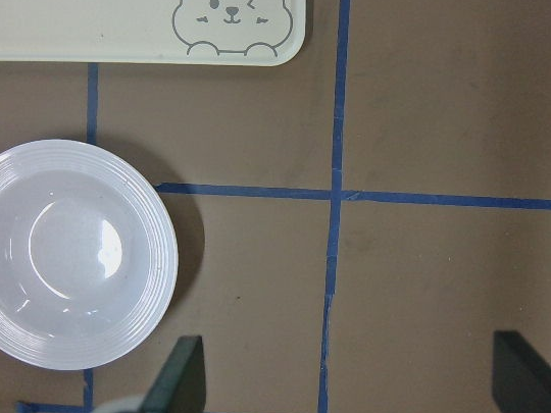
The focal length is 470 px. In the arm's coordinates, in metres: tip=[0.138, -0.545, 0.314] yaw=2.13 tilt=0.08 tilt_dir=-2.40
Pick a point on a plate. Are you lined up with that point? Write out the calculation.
Plate: at (80, 242)
Spot straight below the gripper: (328, 225)
Gap right in the image ~ -0.250 m
Gap up in the image ~ -0.011 m
Image right, in the arm's axes = (cos(yaw), sin(yaw)) = (cos(2.13), sin(2.13)) = (-0.531, 0.848)
Image up, in the arm's axes = (-sin(yaw), cos(yaw)) = (-0.848, -0.531)
Move = gap right * image right + gap up * image up = -0.250 * (-0.531, 0.848) + (-0.011) * (-0.848, -0.531) = (0.142, -0.206) m
New position = tip + move = (0.138, -0.545) + (0.142, -0.206) = (0.280, -0.751) m
Length of the move = sqrt(0.142**2 + (-0.206)**2) = 0.250 m
Lined up (within 0.02 m)? 0.250 >= 0.02, so no
